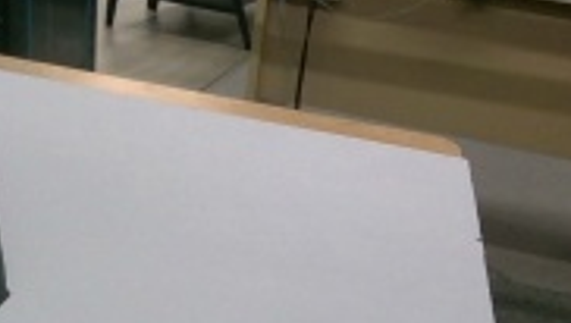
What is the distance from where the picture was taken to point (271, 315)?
10.53 inches

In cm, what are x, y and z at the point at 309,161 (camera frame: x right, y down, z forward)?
(1.5, 0.0, 42.7)

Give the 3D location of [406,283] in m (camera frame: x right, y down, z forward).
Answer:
(0.054, 0.055, 0.303)

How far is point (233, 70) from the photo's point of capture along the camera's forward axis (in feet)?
9.161

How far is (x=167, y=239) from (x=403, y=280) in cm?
10.9

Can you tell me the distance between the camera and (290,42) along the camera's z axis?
162.3cm

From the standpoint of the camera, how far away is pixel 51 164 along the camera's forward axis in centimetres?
37.5

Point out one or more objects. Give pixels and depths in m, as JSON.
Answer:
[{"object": "wooden counter", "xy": [509, 42], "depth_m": 1.534}]

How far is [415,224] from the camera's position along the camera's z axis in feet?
1.177

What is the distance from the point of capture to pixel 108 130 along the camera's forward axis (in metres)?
0.436

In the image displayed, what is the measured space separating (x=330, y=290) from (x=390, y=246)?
0.055 metres

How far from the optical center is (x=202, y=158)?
16.14 inches

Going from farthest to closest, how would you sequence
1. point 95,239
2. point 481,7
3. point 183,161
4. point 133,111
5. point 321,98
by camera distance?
1. point 321,98
2. point 481,7
3. point 133,111
4. point 183,161
5. point 95,239

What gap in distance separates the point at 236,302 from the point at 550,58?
143.1 cm

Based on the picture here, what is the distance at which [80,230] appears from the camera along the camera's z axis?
31.4cm

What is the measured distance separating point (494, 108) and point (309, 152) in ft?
4.145

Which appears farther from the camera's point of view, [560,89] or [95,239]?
[560,89]

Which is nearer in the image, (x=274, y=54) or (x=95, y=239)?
(x=95, y=239)
